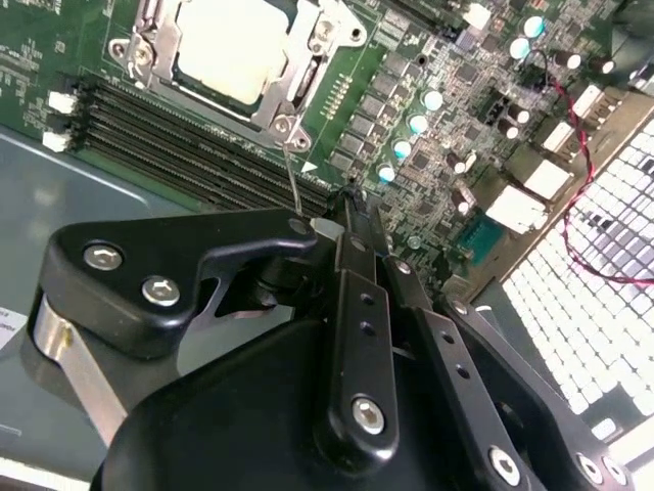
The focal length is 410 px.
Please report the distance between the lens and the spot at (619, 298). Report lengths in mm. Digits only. 140
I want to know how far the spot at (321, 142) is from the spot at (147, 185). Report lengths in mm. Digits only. 98
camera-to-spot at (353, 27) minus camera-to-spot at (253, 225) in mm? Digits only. 74
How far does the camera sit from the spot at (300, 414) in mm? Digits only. 68
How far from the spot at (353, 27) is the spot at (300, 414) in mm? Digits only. 168
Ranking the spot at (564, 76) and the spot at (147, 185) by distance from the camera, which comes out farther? spot at (147, 185)
